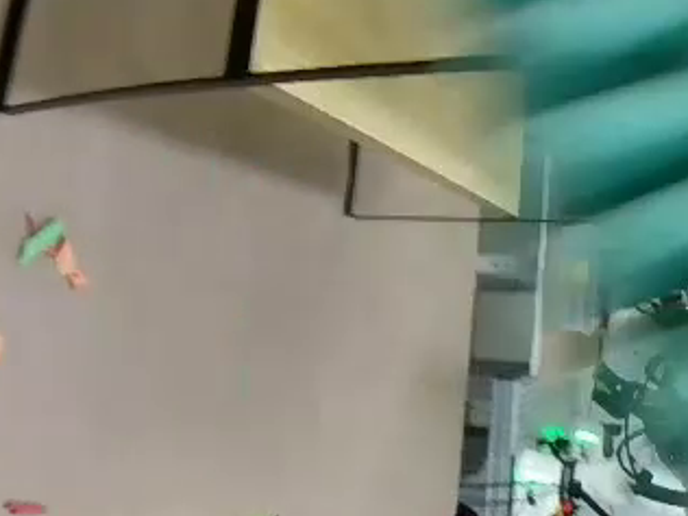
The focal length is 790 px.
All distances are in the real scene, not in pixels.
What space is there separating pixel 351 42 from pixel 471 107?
17.7 cm

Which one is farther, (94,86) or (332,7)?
(94,86)

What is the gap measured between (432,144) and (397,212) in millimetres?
360

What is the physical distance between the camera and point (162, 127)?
490 mm

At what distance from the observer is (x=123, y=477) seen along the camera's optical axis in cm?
46.5

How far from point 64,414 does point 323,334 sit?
307 mm

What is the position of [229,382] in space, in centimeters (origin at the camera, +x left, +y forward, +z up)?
(8.5, 56.8, -8.9)

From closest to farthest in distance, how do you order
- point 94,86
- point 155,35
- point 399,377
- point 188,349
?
point 94,86
point 155,35
point 188,349
point 399,377

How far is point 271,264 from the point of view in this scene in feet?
2.004

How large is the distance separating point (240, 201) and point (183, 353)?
12.0cm

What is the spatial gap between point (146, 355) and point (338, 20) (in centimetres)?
24.8

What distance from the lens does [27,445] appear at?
39.6cm

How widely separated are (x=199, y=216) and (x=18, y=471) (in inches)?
8.36

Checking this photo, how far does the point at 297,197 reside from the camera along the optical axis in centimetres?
64.1

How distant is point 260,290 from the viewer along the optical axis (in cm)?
60.1

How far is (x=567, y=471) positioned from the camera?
2.002m

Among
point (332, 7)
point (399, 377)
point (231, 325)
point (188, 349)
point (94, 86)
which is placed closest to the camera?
point (332, 7)

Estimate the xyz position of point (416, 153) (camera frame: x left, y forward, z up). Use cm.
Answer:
(-4.1, 44.5, 6.0)

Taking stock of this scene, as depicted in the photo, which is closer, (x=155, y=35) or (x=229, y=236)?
(x=155, y=35)

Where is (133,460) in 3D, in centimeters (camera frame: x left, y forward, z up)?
(13.4, 47.4, -12.4)

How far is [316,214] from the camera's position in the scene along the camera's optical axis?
670 mm

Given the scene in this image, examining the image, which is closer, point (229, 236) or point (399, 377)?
point (229, 236)

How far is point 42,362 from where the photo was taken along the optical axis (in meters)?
0.408
